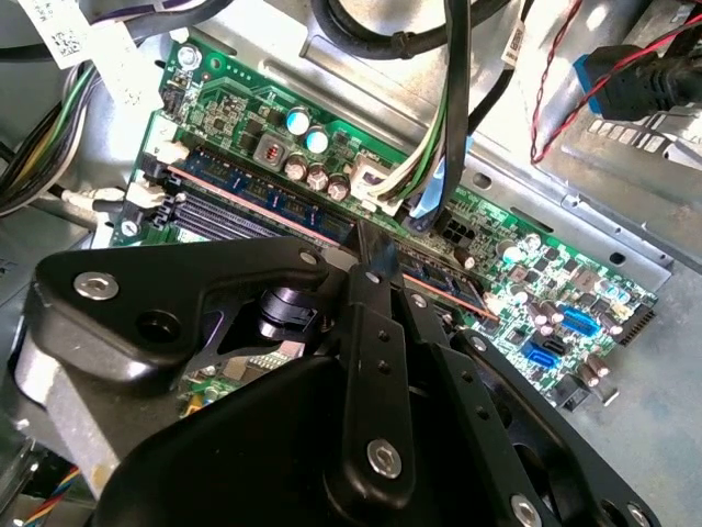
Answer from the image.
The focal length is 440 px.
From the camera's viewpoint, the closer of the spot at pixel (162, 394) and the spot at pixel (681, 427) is the spot at pixel (162, 394).
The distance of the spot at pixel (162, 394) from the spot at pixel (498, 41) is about 0.170m.
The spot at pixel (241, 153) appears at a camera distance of 0.167m.
